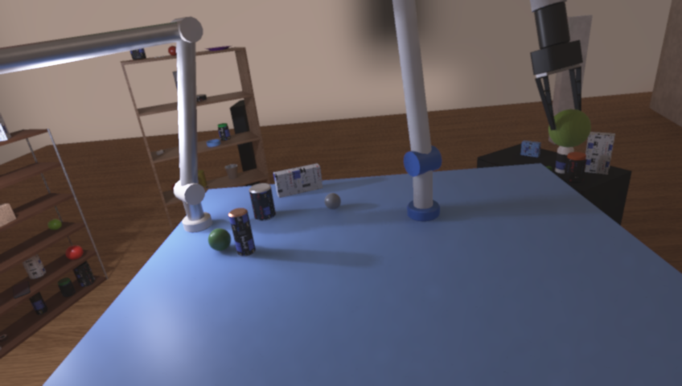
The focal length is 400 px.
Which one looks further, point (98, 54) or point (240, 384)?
point (98, 54)

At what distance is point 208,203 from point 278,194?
277 mm

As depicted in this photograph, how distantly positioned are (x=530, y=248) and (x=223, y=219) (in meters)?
0.966

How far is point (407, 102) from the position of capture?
3.766 ft

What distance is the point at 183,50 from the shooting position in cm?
117.7

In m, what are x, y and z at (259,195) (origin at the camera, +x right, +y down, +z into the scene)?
(-0.267, 0.007, 1.308)

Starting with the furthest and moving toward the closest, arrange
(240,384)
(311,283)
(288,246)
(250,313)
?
(288,246) > (311,283) > (250,313) > (240,384)

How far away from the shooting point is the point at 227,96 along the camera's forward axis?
2.718 m

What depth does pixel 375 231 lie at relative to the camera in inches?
47.70

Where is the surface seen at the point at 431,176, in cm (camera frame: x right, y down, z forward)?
(27.4, -5.0, 120.9)

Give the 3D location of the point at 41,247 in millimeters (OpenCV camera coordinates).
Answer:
(-1545, 280, 2061)

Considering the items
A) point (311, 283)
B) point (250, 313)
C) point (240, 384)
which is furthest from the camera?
point (311, 283)

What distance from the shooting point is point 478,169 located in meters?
1.587

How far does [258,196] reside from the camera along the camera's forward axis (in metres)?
1.310

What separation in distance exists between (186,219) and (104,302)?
129.4cm

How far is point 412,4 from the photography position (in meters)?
1.068

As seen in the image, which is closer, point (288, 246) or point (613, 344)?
point (613, 344)

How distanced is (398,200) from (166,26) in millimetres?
894

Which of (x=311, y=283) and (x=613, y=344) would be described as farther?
(x=311, y=283)

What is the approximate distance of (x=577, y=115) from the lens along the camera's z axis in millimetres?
747

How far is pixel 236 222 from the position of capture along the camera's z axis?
1103 mm

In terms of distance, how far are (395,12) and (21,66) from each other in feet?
3.022

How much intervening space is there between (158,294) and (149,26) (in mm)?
726
